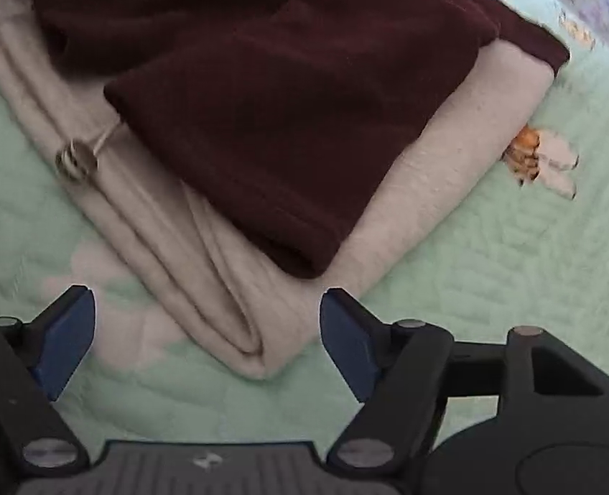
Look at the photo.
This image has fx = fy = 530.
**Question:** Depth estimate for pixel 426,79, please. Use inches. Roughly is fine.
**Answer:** about 11 in

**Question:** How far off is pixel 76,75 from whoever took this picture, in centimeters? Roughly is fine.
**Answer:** about 20 cm

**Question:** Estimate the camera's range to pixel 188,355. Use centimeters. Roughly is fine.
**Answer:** about 16 cm

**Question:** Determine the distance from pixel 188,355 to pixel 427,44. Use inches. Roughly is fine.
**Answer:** about 9 in

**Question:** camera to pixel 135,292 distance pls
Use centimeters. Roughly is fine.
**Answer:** about 17 cm

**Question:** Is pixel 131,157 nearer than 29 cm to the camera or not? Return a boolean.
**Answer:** true

